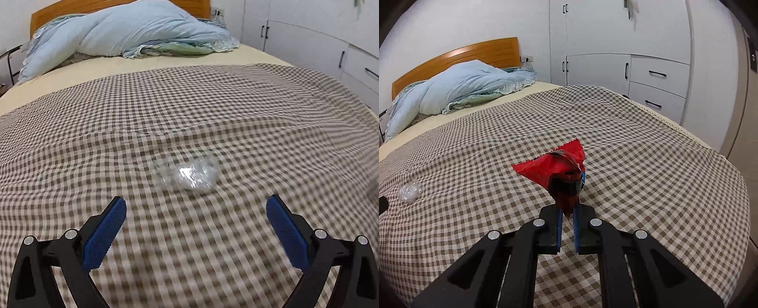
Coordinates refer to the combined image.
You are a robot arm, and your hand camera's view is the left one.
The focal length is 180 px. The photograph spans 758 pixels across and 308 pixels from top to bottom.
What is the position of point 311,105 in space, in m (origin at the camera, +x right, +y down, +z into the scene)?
(0.305, -0.118, 0.350)

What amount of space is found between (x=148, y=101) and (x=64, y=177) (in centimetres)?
22.4

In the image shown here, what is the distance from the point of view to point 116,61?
26.44 inches

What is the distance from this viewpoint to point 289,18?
904 mm

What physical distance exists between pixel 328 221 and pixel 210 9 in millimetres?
1861

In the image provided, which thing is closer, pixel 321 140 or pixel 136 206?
pixel 136 206

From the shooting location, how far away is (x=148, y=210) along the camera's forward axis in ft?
0.561

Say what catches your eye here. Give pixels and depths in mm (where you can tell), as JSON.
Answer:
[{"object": "checked bedspread", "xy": [169, 116], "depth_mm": 294}, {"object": "small side table", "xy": [3, 57]}, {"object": "crumpled clear plastic wrapper", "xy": [189, 173]}, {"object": "blue duvet", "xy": [130, 31], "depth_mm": 627}]

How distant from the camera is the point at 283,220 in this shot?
0.280 feet

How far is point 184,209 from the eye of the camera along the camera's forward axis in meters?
0.174

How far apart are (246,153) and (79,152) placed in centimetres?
23.9

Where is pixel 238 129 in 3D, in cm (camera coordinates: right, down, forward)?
(7.7, -3.9, 26.6)

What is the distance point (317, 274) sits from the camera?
0.040 meters

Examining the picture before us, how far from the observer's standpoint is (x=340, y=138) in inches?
10.29

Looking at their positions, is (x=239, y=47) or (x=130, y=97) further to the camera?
(x=239, y=47)

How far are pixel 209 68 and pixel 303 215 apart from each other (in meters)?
0.499

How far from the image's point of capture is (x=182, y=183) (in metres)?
0.191
